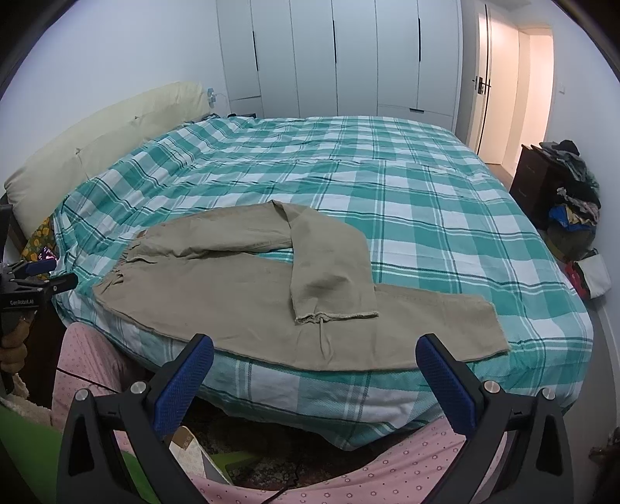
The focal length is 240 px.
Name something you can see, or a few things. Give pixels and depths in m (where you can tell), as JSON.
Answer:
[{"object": "green-and-white checked cover", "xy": [388, 186], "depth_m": 0.708}, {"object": "cream headboard", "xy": [96, 144]}]

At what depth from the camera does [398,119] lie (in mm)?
1380

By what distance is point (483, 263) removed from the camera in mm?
459

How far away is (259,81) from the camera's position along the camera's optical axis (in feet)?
6.08

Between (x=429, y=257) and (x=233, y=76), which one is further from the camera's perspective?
(x=233, y=76)

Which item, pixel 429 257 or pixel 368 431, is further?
pixel 429 257

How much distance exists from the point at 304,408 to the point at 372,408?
0.10 m

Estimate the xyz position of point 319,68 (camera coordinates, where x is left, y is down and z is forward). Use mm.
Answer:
(-49, -1874, 1683)

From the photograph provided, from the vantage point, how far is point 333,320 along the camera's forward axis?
378 mm

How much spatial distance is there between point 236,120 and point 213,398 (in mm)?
1622

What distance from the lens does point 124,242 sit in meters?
0.62

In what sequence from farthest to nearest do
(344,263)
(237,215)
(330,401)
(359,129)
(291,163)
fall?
(359,129) > (291,163) > (237,215) > (344,263) > (330,401)

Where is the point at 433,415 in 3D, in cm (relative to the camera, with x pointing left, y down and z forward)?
(-18.3, 22.9, 28.1)

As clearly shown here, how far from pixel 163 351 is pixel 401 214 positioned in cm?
64.7

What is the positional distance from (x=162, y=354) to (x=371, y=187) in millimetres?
714

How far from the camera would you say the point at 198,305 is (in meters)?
0.42

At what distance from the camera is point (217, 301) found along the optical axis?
0.43 m

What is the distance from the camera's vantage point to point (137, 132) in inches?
35.93
